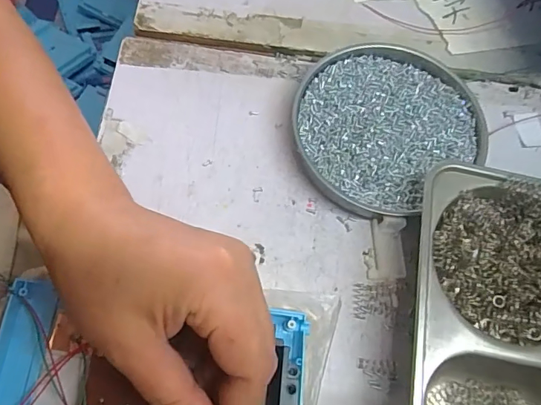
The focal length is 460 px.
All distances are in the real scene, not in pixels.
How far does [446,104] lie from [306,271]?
16.6 cm

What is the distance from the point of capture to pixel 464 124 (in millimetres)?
344

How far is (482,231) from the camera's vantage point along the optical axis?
28.7 centimetres

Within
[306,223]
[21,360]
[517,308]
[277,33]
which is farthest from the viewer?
[277,33]

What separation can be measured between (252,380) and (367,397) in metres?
0.14

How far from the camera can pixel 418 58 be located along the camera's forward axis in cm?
35.9

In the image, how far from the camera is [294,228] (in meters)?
0.32

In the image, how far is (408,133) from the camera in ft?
1.12

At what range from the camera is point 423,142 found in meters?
0.34

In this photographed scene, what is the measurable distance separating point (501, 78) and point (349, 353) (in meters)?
0.26

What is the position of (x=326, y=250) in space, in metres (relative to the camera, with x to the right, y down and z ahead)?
(0.039, 0.033, 0.318)

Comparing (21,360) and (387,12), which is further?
(387,12)

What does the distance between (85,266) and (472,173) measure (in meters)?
0.24

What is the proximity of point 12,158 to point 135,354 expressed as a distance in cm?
11.1

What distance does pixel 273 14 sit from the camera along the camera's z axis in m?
0.38

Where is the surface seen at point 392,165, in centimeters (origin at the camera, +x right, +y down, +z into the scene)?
(8.7, -2.7, 33.2)

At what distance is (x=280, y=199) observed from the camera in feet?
1.07

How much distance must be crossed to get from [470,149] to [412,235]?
3.07 inches

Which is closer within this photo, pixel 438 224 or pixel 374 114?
pixel 438 224

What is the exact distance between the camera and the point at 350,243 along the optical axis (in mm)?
321

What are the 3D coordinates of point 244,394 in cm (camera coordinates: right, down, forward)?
(-1.0, 7.6, 17.8)

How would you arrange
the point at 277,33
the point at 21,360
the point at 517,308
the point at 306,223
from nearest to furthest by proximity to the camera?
the point at 21,360 < the point at 517,308 < the point at 306,223 < the point at 277,33

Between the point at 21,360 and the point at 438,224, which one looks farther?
the point at 438,224
